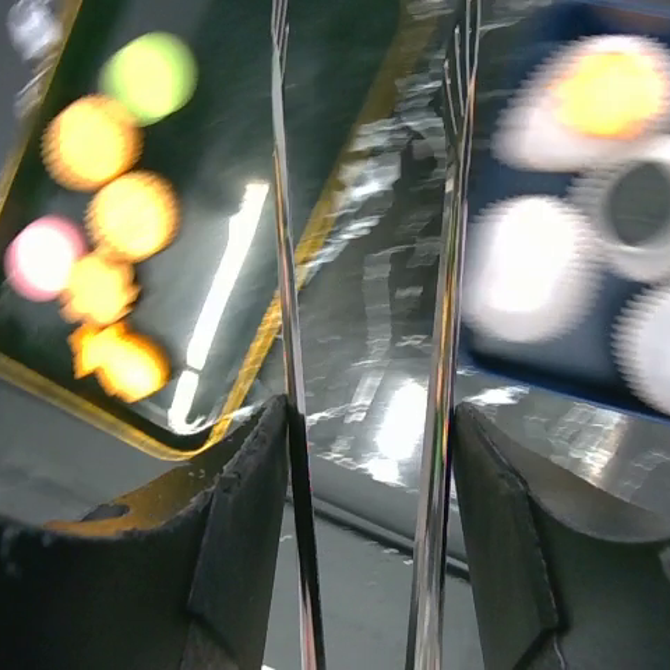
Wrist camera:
If the hand sits mid-frame, which side of it, left or right, has less room to spare because of the orange flower cookie at (x=101, y=292)?
[a] left [b] right

[a]

Dragging the orange flower cookie at (x=101, y=292) to the left in the image: toward the centre or away from the centre?
[a] away from the centre [b] toward the centre

[a]

If a gradient fades the image to black at its bottom edge, which of the orange flower cookie at (x=101, y=292) or the lobed orange cookie at (x=91, y=143) would be dimmed more?
[a] the orange flower cookie [b] the lobed orange cookie

[a]

